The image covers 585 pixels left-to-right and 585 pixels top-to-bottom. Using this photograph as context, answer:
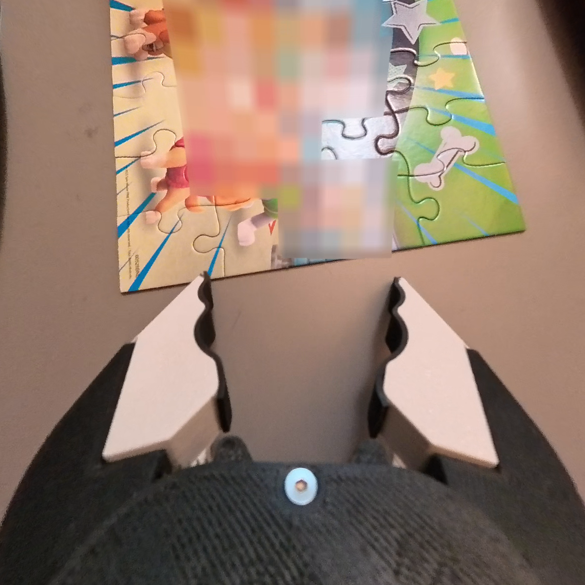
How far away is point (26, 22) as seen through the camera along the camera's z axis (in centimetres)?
20.1

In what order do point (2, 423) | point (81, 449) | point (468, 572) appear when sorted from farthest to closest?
1. point (2, 423)
2. point (81, 449)
3. point (468, 572)

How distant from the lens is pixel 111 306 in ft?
0.514

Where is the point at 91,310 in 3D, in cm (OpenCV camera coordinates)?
(-11.1, 1.1, 15.7)

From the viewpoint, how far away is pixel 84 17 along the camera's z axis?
20.0cm

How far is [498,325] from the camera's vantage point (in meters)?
0.142

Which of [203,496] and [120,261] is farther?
[120,261]

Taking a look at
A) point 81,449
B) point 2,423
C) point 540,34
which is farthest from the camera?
point 540,34

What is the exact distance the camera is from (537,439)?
0.059 m

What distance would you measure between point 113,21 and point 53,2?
48 mm

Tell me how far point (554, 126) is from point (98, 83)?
0.957ft

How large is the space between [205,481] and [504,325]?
0.161m

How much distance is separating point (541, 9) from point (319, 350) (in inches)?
10.73

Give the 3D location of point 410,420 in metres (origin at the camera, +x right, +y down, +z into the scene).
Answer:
(0.028, 0.031, 0.063)

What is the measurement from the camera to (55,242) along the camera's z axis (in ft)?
0.546

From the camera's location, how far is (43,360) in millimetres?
152

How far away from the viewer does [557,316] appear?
141 mm

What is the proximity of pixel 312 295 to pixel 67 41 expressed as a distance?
24.2 cm

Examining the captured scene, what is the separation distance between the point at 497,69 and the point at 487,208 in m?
0.099

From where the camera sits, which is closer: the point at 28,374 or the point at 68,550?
the point at 68,550

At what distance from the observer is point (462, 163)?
0.532ft

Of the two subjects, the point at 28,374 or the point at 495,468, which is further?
the point at 28,374

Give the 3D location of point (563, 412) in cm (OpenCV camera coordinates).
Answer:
(13.8, 6.1, 13.1)
